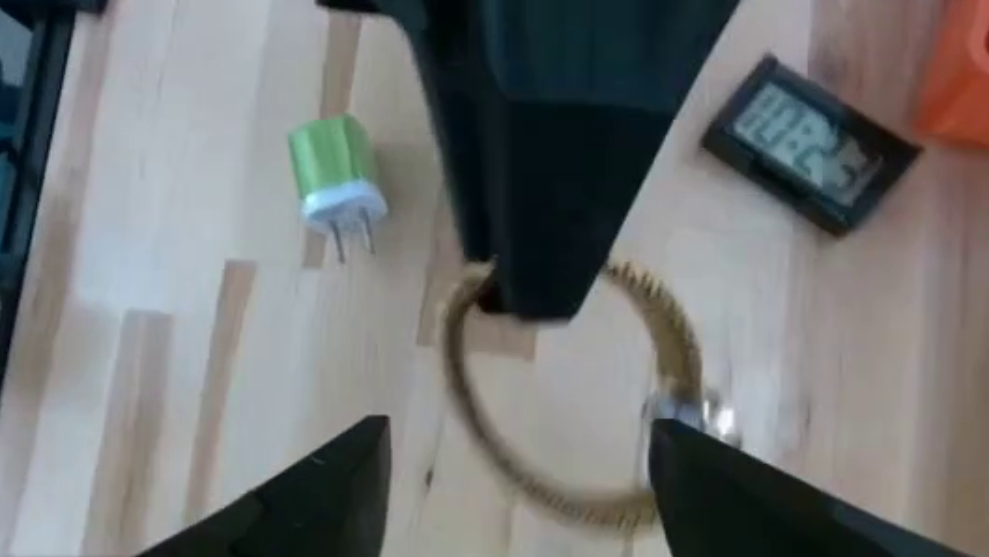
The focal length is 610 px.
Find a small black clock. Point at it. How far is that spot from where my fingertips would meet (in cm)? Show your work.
Where the fingertips would meet: pixel (524, 442), depth: about 10.9 cm
Small black clock: pixel (797, 141), depth: about 21.0 cm
Ahead = object depth - fingertip depth = 21.0 - 10.9 = 10.1 cm
Right of the fingertips: about 10.5 cm
Down from the fingertips: about -8.7 cm
Total distance = sqrt(ahead^2 + right^2 + down^2) = sqrt(10.1^2 + 10.5^2 + (-8.7)^2) = 17.0 cm
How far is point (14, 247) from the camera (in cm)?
27.3
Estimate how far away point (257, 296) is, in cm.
25.1
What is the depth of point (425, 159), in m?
0.246
